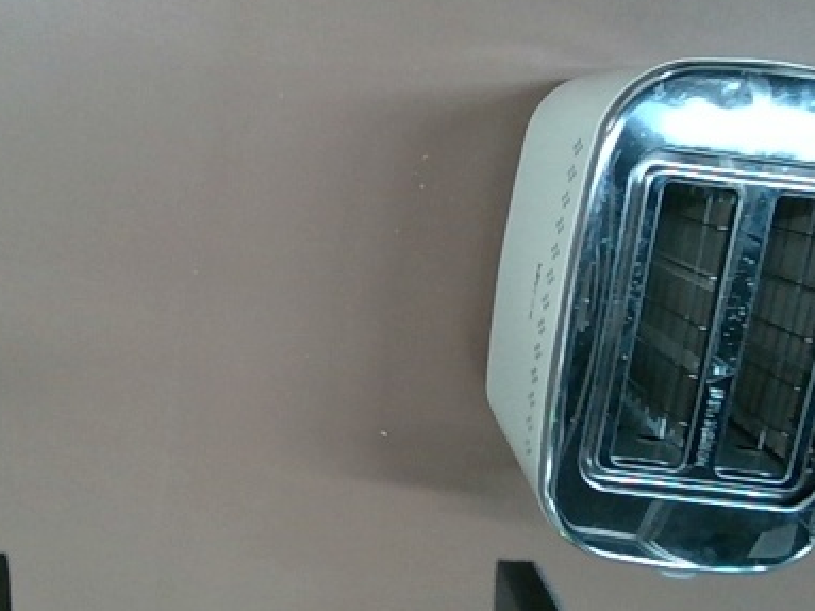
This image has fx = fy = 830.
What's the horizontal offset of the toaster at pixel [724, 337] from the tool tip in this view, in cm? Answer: right 20.8
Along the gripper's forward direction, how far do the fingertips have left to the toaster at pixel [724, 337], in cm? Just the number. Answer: 22.6
